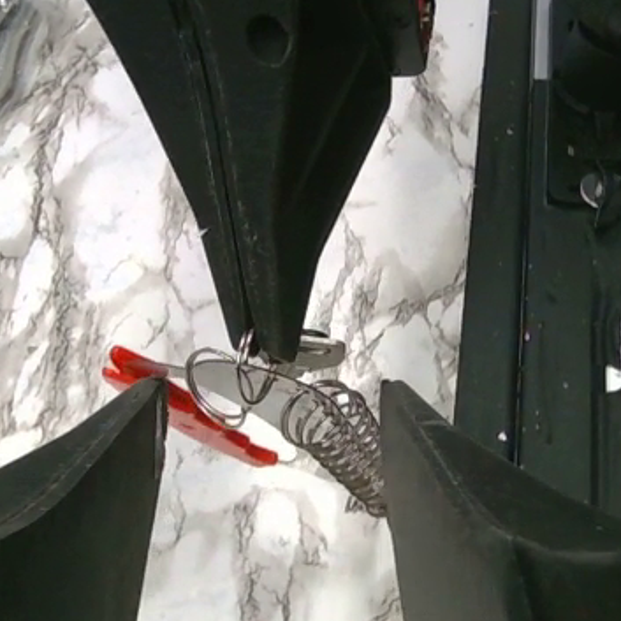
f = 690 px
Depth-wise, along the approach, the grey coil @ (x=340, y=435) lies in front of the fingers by 1.8 cm.
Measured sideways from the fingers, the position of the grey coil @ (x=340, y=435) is 1.8 cm right.
